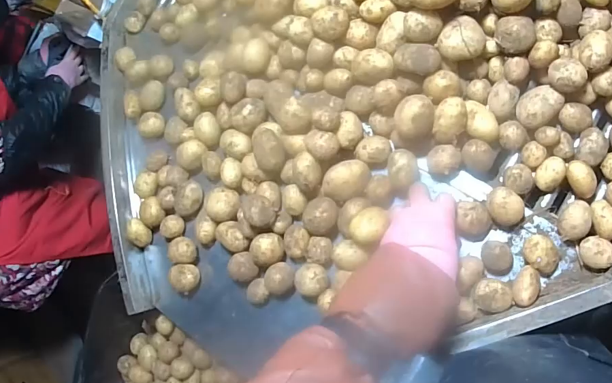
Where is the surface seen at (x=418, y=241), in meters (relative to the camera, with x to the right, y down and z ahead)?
(0.110, 0.048, 0.397)

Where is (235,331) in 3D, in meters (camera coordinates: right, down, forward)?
(-0.122, 0.220, 0.652)

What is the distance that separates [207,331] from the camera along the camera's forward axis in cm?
67.8

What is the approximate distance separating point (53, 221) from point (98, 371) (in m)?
0.397

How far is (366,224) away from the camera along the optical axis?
19.75 inches

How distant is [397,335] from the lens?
0.345 metres

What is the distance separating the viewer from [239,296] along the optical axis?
0.638 m

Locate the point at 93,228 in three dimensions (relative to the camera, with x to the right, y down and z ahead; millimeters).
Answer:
(-592, 67, 1048)

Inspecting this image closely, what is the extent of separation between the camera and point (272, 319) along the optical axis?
0.619 m

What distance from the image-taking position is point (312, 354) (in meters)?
0.326

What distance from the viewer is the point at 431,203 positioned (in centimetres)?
45.8

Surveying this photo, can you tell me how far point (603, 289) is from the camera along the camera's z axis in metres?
0.401

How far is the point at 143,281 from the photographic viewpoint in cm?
71.0
